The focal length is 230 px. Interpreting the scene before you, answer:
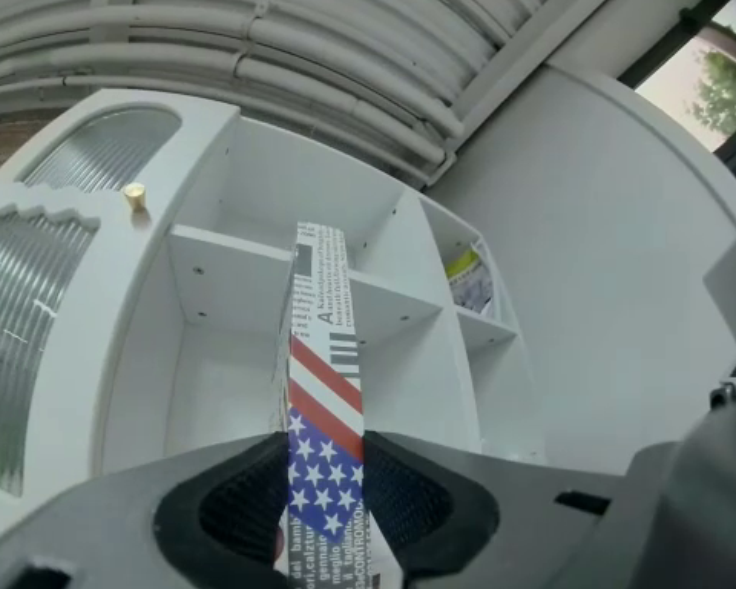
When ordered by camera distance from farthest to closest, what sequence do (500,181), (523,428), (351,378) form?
(500,181)
(523,428)
(351,378)

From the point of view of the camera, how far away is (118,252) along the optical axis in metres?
0.123

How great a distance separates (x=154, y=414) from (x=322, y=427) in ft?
0.855

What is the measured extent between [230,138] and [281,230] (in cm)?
25.5

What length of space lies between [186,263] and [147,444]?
219 millimetres

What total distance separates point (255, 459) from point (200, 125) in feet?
1.371

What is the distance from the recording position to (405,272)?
1.578 ft

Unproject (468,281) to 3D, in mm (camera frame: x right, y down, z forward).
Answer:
(278, -39, 640)

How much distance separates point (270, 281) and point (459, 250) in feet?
2.030

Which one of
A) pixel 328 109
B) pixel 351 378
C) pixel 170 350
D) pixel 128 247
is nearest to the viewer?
pixel 351 378

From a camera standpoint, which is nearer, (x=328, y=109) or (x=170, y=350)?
(x=170, y=350)

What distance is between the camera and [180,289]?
0.806 ft

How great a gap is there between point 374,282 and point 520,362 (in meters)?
0.431

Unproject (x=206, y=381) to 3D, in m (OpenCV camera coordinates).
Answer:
(-0.269, 0.144, 0.310)

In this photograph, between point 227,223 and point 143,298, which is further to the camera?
point 227,223

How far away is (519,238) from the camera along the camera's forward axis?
939 mm

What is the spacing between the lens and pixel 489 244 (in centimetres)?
104.9

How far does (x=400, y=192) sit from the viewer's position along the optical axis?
0.543 m

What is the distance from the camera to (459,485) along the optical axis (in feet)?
0.161

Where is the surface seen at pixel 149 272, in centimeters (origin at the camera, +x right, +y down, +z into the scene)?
(-18.8, -2.6, 14.9)

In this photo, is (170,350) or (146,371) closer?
(146,371)

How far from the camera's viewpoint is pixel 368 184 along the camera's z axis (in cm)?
51.5

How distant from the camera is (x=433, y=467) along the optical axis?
60mm
